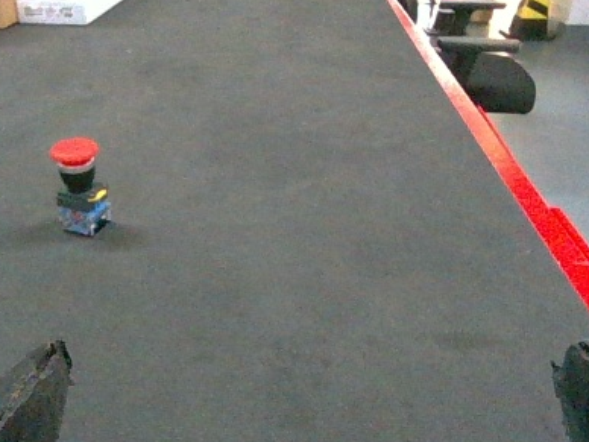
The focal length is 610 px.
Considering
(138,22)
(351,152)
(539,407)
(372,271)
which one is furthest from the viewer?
(138,22)

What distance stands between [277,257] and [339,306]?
78 millimetres

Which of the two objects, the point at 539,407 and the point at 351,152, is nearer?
the point at 539,407

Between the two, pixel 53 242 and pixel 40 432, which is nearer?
pixel 40 432

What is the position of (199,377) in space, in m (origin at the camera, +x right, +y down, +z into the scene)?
(-0.061, 0.101, 0.388)

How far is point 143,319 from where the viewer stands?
1.423 feet

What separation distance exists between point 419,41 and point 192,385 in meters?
0.885

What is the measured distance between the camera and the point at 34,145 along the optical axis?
0.685 metres

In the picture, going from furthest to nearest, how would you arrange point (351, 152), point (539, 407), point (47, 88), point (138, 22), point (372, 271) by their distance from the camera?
1. point (138, 22)
2. point (47, 88)
3. point (351, 152)
4. point (372, 271)
5. point (539, 407)

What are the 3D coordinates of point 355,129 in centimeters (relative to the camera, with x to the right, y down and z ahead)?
(7.5, -11.3, 76.6)

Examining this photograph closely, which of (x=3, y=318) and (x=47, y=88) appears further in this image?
(x=47, y=88)

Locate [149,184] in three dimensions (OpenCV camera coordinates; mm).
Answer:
(-148, -37, 612)

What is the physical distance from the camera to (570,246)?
0.548 metres

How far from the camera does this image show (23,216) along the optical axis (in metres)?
0.543

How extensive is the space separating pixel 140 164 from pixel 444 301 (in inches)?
13.97

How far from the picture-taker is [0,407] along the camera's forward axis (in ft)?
0.257

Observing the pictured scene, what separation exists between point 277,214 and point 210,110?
0.950ft

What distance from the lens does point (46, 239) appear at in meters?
0.515

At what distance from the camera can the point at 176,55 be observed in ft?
3.320

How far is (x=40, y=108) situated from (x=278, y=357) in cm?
55.6

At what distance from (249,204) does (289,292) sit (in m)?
0.142

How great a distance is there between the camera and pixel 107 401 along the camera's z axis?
368mm

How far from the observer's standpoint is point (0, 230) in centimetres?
52.3
